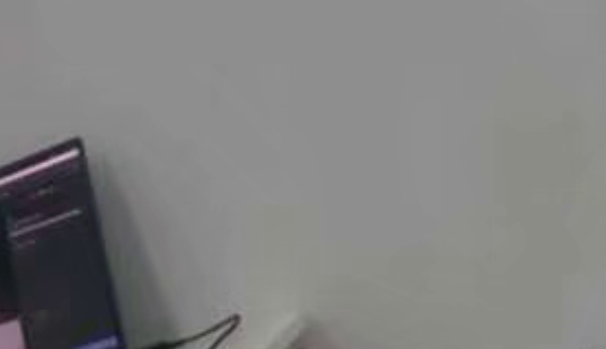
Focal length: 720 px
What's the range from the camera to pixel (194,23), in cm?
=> Roughly 77 cm.
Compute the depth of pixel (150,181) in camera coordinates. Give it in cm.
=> Roughly 82 cm.
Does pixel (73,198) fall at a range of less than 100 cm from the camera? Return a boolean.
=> True
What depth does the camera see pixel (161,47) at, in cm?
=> Roughly 79 cm.
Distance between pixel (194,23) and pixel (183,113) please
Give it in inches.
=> Roughly 4 in.
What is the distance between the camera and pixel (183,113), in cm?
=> Roughly 79 cm.
